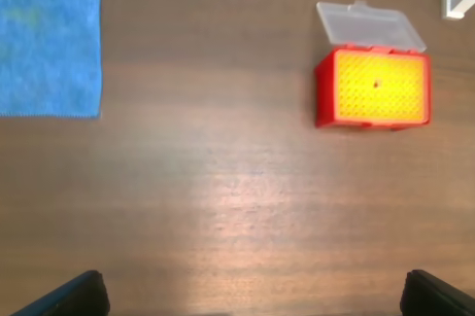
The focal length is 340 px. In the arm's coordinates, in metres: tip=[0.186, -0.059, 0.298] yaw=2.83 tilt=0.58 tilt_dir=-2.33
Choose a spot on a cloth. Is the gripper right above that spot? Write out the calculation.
Cloth: pixel (11, 32)
Where the gripper would land: (192, 210)
Error right in the image ≈ -0.197 m
Error up in the image ≈ 0.191 m
Image right, in the arm's axes = (cos(yaw), sin(yaw)) = (cos(2.83), sin(2.83)) = (-0.952, 0.307)
Image up, in the arm's axes = (-sin(yaw), cos(yaw)) = (-0.307, -0.952)
Move = error right * image right + error up * image up = -0.197 * (-0.952, 0.307) + 0.191 * (-0.307, -0.952) = (0.129, -0.242) m
Target = tip + move = (0.186, -0.059) + (0.129, -0.242) = (0.315, -0.301) m
Distance to move = sqrt(0.129^2 + (-0.242)^2) = 0.274 m
Lined up (within 0.02 m)? 0.274 >= 0.02, so no
